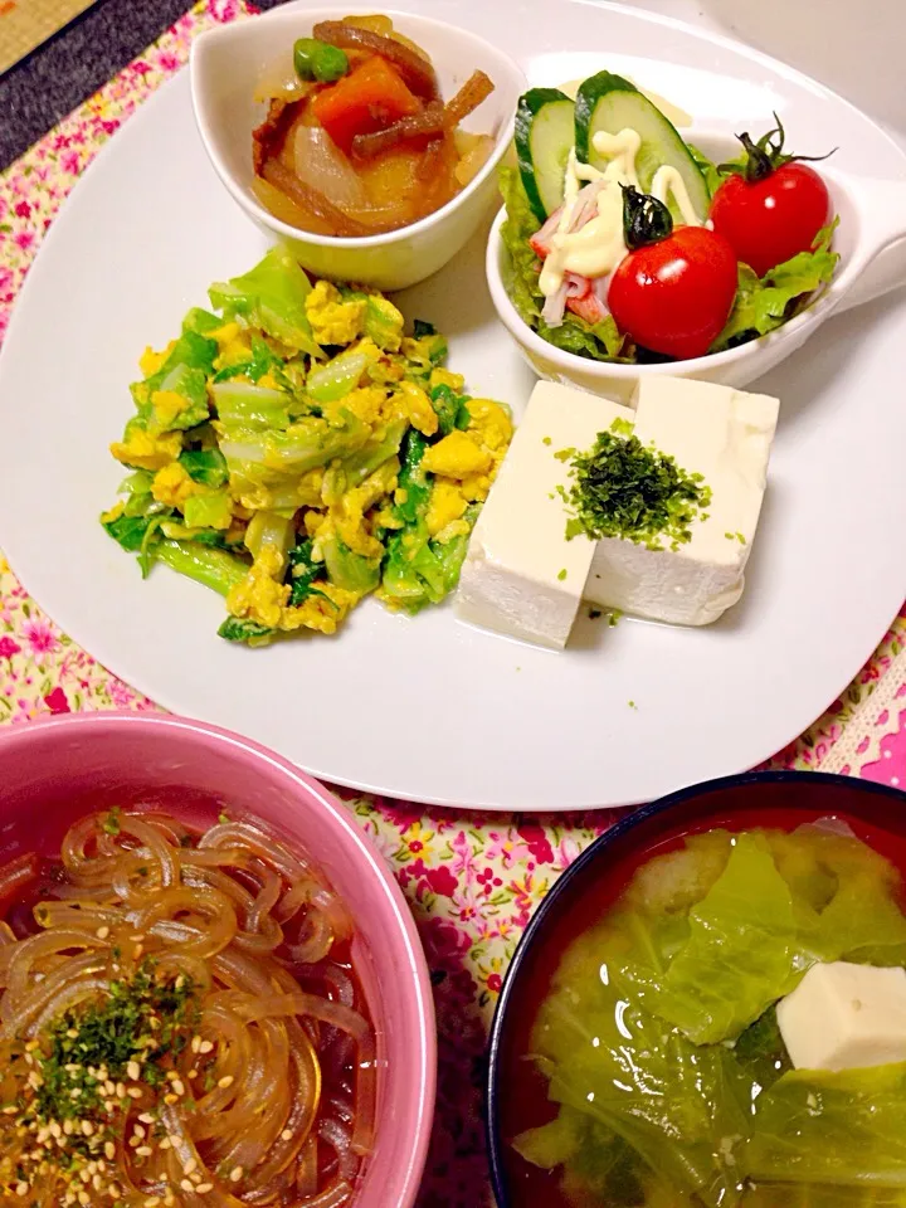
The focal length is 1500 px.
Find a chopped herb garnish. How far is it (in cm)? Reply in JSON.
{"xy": [633, 492], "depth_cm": 34.0}
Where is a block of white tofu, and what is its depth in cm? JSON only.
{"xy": [534, 525], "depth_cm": 34.2}
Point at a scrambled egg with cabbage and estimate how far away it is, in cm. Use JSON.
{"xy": [305, 456], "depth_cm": 35.6}
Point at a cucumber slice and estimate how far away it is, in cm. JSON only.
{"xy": [644, 120], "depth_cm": 36.5}
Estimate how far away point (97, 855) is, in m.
0.31
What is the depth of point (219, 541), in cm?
37.1
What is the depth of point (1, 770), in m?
0.30
